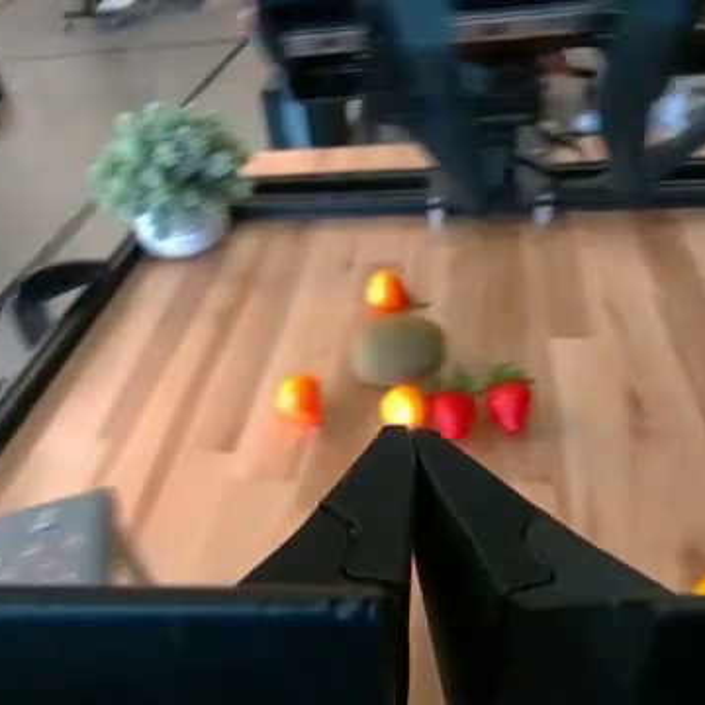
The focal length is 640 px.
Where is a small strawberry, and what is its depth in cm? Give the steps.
Position in the image: (510, 394)
Edges: (509, 365), (509, 431)
Apparent span = 431 - 365 = 66 px
Actual span ≈ 4.6 cm
Depth = focal length × actual span / apparent span = 640 × 4.6 / 66 = 44.6 cm
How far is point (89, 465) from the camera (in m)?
0.46
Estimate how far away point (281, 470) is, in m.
0.43
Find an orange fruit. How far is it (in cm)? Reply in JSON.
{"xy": [388, 296], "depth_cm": 54.5}
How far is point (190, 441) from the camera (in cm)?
46.5
